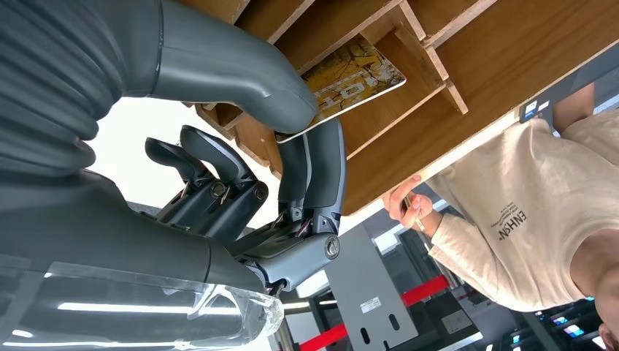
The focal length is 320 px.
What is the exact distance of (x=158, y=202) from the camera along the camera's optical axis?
347 millimetres

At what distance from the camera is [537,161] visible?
725 mm

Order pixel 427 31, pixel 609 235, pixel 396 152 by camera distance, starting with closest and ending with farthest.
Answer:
pixel 427 31
pixel 396 152
pixel 609 235

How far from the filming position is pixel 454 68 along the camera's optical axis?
19.6 centimetres

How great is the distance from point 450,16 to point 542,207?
0.731m

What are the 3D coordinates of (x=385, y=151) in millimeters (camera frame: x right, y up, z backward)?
(52, 19, -211)

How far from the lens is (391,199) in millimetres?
587

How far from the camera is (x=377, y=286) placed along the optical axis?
1041mm

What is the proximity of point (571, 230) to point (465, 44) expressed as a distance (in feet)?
2.242

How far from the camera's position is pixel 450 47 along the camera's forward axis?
7.88 inches

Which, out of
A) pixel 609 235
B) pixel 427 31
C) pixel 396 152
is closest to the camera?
pixel 427 31

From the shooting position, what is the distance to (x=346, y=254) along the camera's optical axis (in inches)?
44.85

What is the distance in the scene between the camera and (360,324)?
39.74 inches

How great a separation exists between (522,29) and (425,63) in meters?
0.062

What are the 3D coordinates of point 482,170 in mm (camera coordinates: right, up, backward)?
(439, 25, -791)

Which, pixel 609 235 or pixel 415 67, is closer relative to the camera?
pixel 415 67

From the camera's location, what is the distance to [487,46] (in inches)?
7.35

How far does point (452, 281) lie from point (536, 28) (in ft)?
4.092

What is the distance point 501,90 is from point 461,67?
0.029 metres

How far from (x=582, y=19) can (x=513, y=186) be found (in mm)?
682

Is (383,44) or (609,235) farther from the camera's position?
(609,235)

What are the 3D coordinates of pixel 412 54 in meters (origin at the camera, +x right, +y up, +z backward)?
(0.061, 0.073, -0.182)

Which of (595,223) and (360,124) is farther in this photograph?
(595,223)
